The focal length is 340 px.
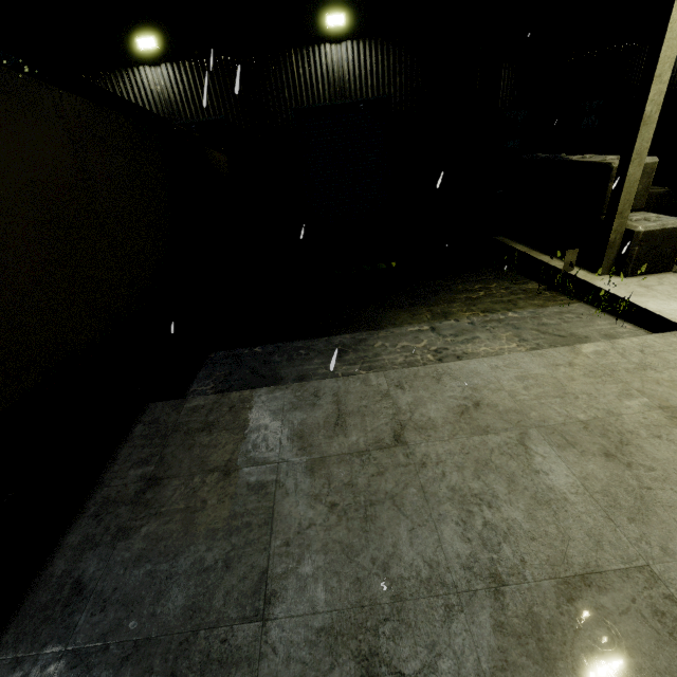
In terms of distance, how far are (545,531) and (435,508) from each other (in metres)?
0.76

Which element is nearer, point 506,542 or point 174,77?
point 506,542

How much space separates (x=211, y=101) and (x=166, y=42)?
1.58 m

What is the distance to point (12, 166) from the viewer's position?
2.86 m

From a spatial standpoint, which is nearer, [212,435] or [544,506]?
[544,506]

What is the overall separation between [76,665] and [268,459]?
1.73 meters

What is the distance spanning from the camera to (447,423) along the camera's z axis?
3.44m

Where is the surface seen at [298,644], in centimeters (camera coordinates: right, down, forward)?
(-24, 183, 203)

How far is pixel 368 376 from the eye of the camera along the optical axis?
4297 mm

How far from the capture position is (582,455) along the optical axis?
294cm

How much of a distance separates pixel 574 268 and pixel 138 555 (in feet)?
28.5

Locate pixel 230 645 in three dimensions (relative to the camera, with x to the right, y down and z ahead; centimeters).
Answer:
(-66, 187, 206)

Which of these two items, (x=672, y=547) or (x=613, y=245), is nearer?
(x=672, y=547)

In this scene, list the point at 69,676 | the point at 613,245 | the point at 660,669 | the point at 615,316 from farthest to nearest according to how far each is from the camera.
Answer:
1. the point at 613,245
2. the point at 615,316
3. the point at 69,676
4. the point at 660,669

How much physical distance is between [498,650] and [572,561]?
0.79 meters

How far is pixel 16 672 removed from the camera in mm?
2062

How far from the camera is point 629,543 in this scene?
230 centimetres

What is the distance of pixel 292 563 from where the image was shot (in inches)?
95.8

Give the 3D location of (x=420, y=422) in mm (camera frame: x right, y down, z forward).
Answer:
(847, 869, 3496)

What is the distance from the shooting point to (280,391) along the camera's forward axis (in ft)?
13.8

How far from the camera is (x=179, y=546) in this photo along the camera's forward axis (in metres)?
2.63

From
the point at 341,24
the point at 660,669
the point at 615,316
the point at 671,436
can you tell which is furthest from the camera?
the point at 341,24

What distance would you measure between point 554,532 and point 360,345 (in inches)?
163
